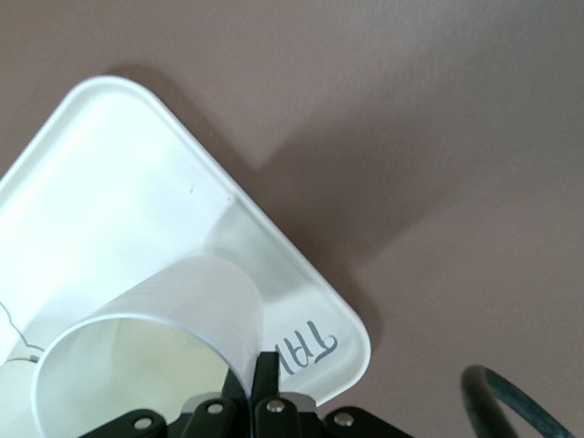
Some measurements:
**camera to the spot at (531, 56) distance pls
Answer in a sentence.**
Seen from the camera, the spot at (531, 56) lies at a depth of 0.19 meters.

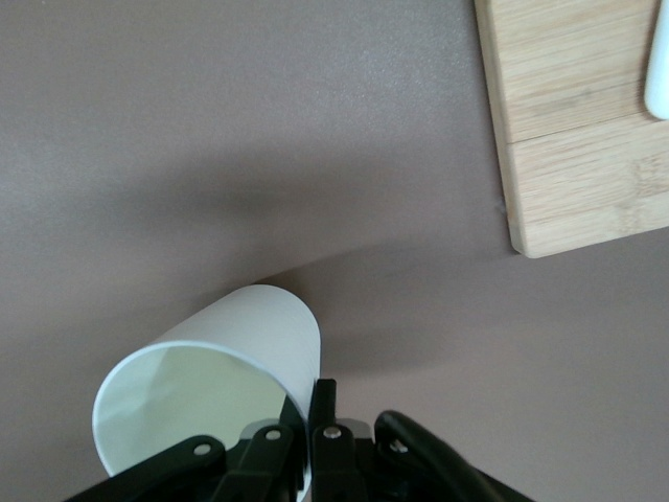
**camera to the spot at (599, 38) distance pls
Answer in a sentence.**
Seen from the camera, the spot at (599, 38) lies at a depth of 0.16 meters.

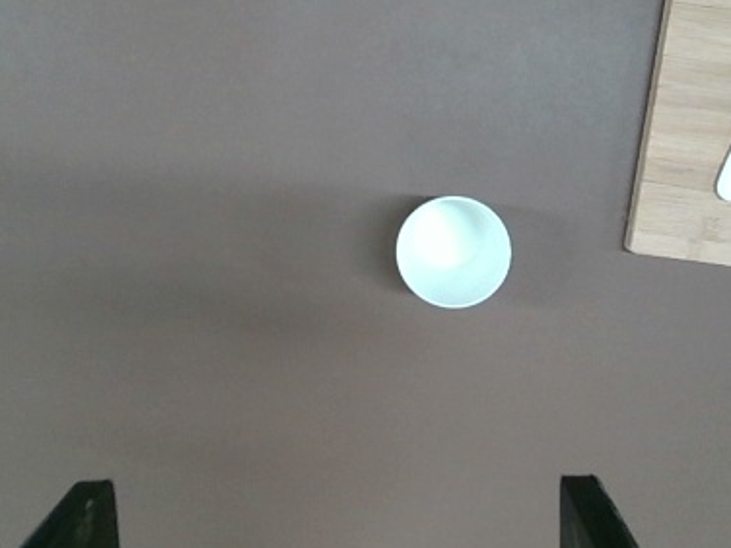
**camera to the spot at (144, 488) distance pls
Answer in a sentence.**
Seen from the camera, the spot at (144, 488) lies at a depth of 0.64 meters.

